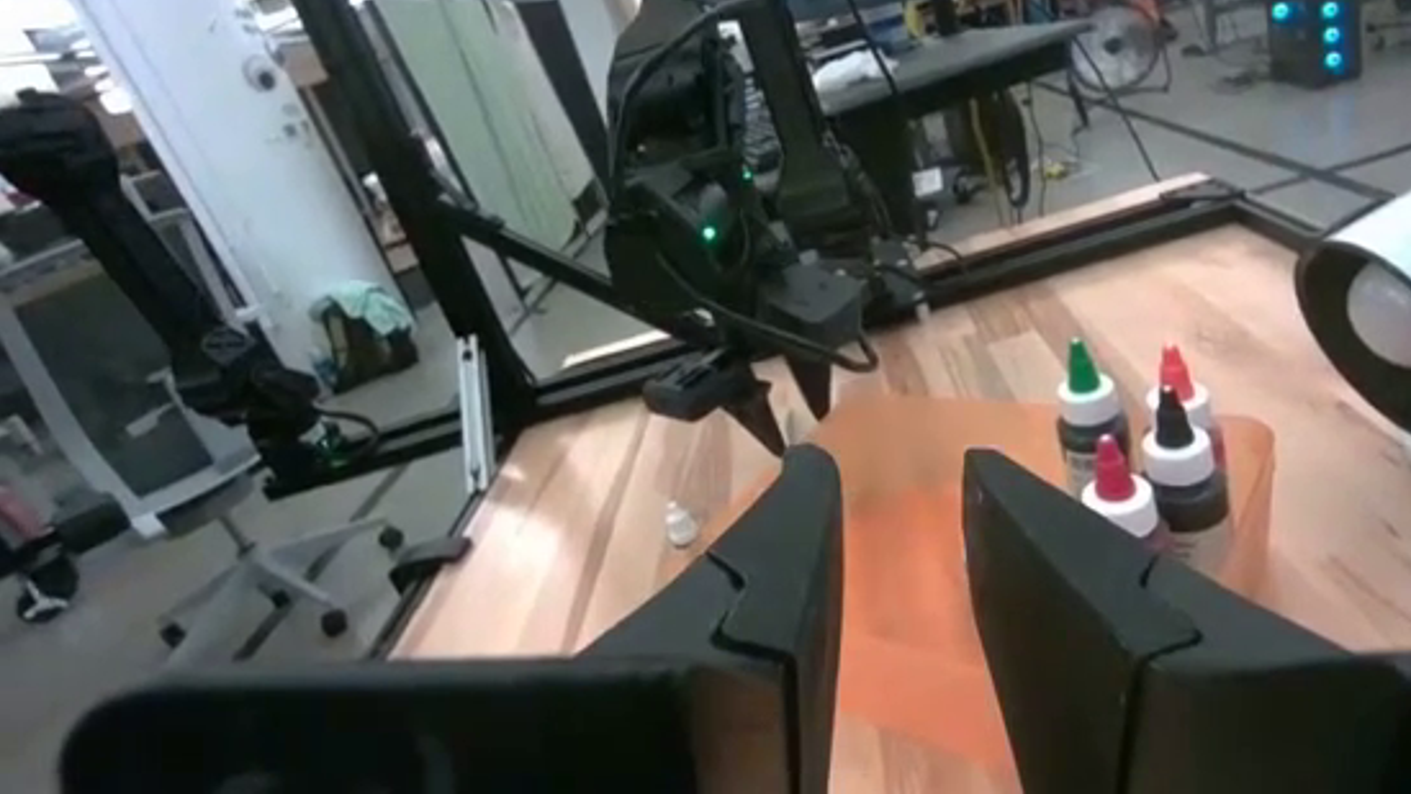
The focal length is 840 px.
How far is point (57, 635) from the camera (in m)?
2.55
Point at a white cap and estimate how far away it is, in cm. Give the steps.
Pixel: (1175, 463)
Edge pixels: (1142, 461), (1211, 453)
Size in pixels = √((1211 - 1142)² + (461 - 453)²) = 69 px
Real size ≈ 2.7 cm
Distance from the camera = focal length · real size / size in pixels = 840 · 2.7 / 69 = 32.9 cm
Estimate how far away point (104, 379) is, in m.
1.91
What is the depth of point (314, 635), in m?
2.15
